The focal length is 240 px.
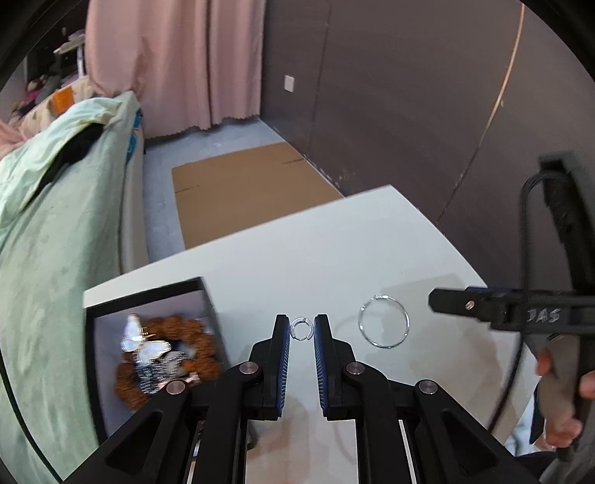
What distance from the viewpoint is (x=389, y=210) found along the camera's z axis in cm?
30.7

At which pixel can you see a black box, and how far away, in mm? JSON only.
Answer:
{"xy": [142, 297], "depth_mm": 144}

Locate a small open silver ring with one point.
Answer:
(301, 335)

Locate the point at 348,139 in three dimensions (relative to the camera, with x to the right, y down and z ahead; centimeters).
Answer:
(20.6, -41.9, 89.4)

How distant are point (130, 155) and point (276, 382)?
96.7 cm

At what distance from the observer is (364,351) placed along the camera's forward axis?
0.186 metres

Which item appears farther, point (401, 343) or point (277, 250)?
point (277, 250)

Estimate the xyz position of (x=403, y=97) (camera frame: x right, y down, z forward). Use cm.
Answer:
(32.6, -45.6, 59.2)

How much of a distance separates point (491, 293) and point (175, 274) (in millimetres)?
269

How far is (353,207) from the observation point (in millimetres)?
305

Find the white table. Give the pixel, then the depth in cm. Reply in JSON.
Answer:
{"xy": [336, 254], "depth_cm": 25.3}

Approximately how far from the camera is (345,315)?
209 millimetres

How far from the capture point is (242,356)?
176mm

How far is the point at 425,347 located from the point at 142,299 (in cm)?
24.9

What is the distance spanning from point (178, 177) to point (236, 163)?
1.012 feet

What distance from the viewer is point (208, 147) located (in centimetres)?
127.8

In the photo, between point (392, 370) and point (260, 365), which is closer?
point (260, 365)

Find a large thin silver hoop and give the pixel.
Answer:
(384, 346)

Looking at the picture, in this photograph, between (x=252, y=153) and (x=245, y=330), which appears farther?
(x=252, y=153)

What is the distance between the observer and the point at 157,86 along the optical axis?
0.989 meters

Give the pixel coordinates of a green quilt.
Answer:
(46, 222)

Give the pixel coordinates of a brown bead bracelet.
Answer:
(205,363)

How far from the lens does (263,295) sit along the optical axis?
21.6 cm
